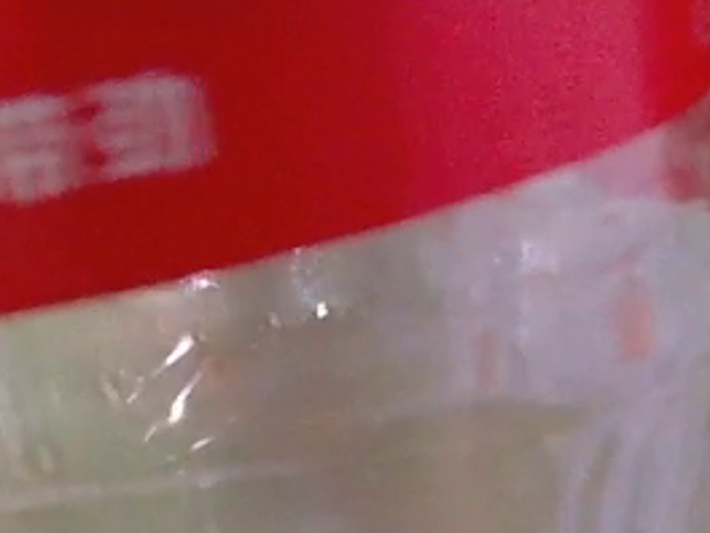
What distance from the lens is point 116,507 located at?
0.223 ft

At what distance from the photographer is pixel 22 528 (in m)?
0.07

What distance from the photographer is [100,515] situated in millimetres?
68

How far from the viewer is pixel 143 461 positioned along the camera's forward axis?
69 mm

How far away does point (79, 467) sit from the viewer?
0.07m
